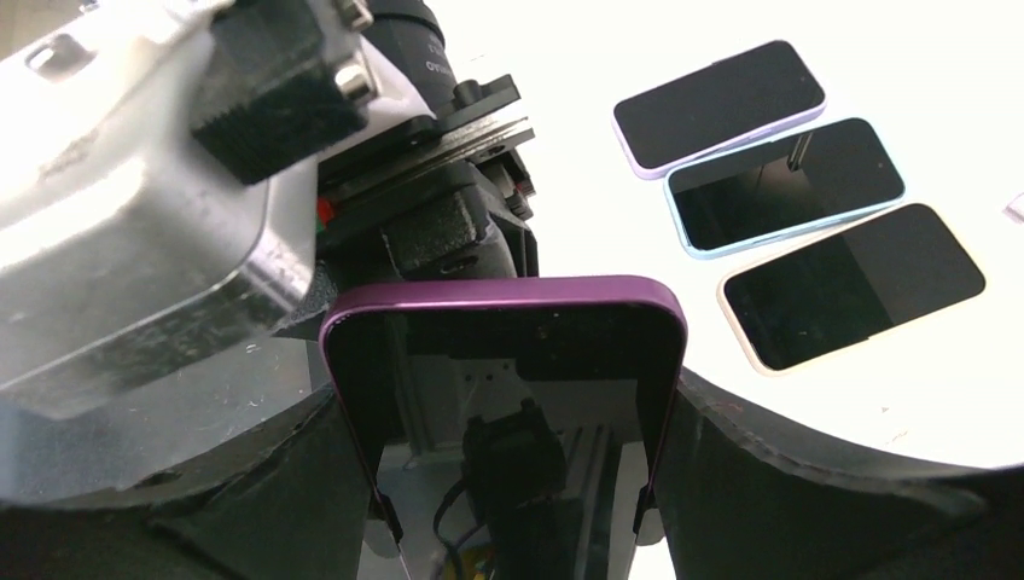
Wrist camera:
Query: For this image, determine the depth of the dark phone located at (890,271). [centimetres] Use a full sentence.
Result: In this image, the depth of the dark phone located at (890,271) is roughly 34.1 centimetres.
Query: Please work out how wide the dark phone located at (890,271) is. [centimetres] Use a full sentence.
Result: The breadth of the dark phone located at (890,271) is about 7.1 centimetres.
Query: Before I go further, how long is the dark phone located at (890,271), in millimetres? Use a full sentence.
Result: The real-world length of the dark phone located at (890,271) comes to approximately 149 millimetres.
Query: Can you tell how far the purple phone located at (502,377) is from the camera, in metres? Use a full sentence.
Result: The purple phone located at (502,377) sits 0.110 metres from the camera.
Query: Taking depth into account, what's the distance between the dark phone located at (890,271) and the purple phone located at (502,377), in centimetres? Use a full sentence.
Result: Going straight from the dark phone located at (890,271) to the purple phone located at (502,377) covers 34.3 centimetres.
